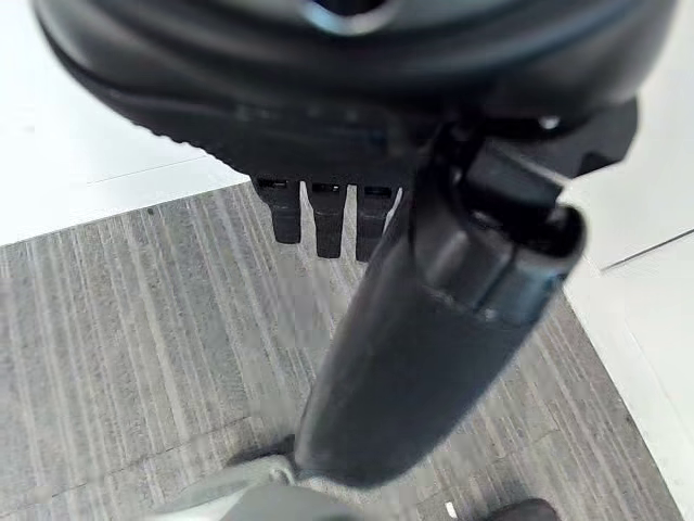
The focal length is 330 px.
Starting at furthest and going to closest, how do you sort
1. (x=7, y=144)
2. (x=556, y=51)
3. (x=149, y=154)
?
1. (x=149, y=154)
2. (x=7, y=144)
3. (x=556, y=51)

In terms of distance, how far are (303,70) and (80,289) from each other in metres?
0.714

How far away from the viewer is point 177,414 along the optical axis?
0.544 meters

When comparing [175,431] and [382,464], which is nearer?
[382,464]

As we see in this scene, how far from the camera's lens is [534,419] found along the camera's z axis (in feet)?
2.113

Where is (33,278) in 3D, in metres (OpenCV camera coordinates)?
(-0.565, 0.008, 0.562)

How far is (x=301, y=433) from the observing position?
0.280ft

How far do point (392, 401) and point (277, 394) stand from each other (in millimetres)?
563

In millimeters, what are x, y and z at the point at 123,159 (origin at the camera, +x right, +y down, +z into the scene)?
(-374, -180, 517)

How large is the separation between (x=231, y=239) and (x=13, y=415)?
0.429m

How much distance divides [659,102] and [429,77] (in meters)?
0.595

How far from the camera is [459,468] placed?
0.599 metres

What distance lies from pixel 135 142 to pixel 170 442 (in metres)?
0.472

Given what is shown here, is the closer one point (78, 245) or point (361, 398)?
point (361, 398)

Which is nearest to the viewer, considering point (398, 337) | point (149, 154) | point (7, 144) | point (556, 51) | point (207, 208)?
point (556, 51)

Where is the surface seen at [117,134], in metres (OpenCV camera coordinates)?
(-0.349, -0.200, 0.471)

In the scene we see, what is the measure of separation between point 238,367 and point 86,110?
432 millimetres

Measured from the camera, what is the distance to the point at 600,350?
2.275 ft

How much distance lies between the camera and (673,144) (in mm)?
440

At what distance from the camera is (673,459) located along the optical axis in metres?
0.607

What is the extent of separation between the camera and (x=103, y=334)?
21.95 inches

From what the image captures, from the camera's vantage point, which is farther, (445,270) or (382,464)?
(382,464)

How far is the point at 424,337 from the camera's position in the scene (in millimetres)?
64
